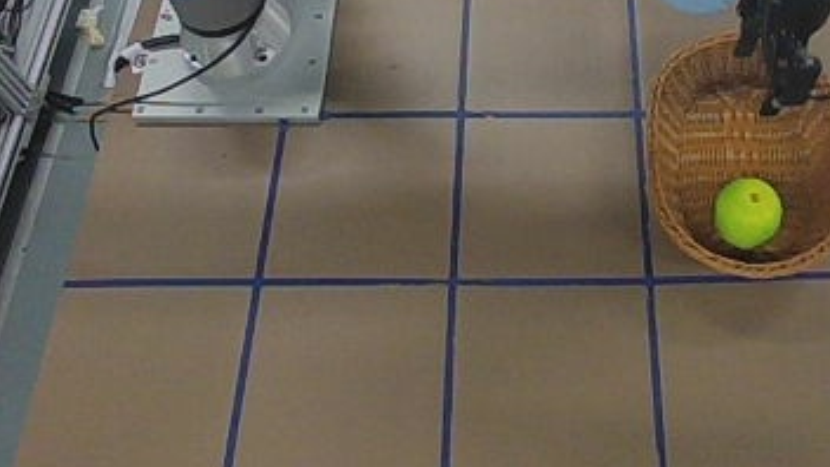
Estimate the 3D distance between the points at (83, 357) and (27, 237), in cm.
116.0
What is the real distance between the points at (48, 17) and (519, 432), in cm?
176.0
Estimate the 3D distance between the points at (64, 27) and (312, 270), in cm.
145.0
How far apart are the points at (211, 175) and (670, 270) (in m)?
0.609
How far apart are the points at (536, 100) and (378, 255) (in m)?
0.302
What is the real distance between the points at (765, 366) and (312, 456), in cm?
52.3
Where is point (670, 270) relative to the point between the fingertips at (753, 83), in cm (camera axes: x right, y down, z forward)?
-8.6, 22.4, 6.4
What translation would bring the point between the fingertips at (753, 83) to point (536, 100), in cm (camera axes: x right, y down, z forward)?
-25.3, 0.7, 19.0
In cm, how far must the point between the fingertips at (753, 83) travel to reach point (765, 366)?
32.8
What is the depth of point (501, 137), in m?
1.166
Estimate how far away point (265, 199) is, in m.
1.122
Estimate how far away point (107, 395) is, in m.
1.000
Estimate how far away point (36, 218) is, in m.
2.015
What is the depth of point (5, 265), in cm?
194.8
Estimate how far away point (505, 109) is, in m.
1.188
